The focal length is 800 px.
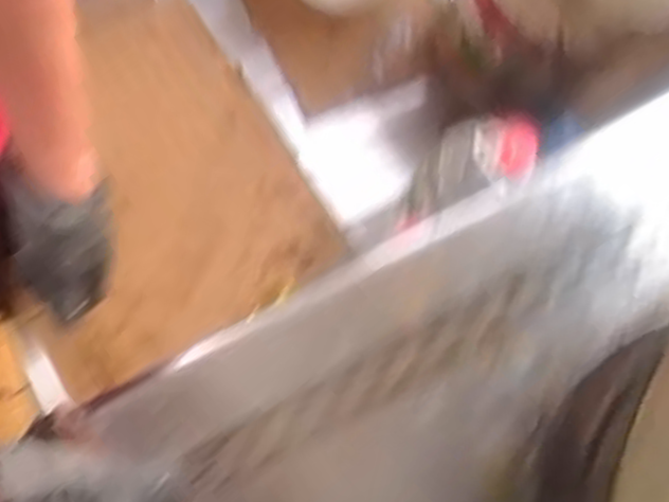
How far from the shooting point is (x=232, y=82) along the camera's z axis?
135.4cm

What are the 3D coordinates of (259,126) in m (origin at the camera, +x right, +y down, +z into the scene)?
(-0.127, -0.211, 1.342)

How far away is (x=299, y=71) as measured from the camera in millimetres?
1385

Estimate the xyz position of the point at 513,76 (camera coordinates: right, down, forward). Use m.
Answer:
(0.270, -0.274, 1.298)

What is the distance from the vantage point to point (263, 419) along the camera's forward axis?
575mm

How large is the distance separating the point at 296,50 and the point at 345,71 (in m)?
0.104

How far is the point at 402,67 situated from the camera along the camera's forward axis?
1457 millimetres

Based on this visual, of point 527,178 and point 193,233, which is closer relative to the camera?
point 527,178

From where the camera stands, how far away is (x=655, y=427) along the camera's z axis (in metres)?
0.585

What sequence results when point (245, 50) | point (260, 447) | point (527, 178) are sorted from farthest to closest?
point (245, 50), point (527, 178), point (260, 447)

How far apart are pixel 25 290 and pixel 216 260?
74.4 cm

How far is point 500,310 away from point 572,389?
2.83 inches

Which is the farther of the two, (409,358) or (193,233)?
(193,233)

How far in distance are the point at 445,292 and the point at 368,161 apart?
2.588ft

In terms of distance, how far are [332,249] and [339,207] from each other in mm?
88

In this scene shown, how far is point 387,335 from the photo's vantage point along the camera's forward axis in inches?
24.14

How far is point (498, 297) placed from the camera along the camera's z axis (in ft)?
2.069

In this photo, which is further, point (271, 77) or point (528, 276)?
point (271, 77)

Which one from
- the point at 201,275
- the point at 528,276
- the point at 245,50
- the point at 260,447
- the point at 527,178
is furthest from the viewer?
the point at 245,50

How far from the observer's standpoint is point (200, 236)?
128.1 centimetres

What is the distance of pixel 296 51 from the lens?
4.569 ft

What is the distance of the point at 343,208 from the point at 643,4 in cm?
56.5

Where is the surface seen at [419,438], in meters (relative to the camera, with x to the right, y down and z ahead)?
(0.055, 0.131, 0.617)
